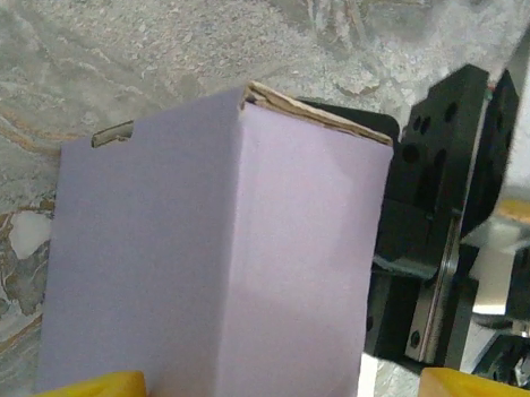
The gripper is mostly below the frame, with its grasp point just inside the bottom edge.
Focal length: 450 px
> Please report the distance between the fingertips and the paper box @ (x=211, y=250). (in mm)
That's about 36mm.
